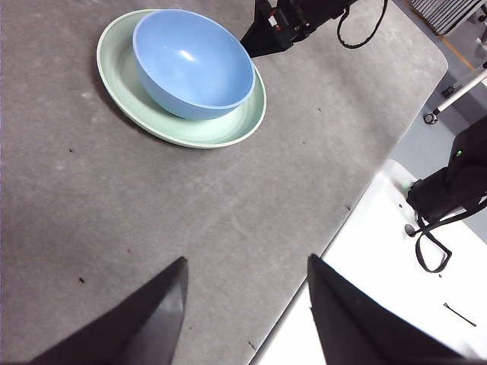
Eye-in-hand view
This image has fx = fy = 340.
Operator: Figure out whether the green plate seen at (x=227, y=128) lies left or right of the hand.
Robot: left
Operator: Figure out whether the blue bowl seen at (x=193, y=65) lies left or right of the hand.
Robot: left
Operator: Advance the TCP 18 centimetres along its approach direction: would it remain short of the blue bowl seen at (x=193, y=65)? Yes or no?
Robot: yes
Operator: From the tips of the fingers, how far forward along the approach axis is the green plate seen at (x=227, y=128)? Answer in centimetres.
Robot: 31.3 centimetres
